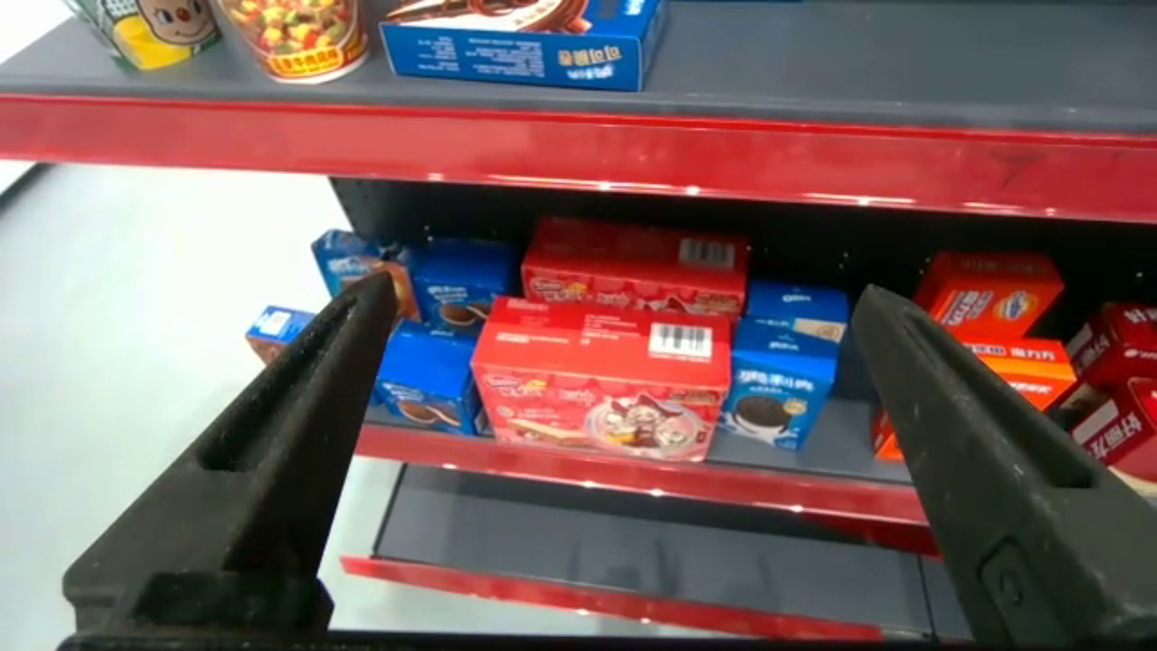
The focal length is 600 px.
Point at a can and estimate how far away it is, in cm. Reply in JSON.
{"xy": [308, 37], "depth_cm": 32.8}
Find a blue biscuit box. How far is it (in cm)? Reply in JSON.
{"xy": [427, 395], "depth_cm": 63.7}
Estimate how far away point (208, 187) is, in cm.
199.3
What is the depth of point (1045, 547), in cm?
7.4
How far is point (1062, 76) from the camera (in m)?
0.318
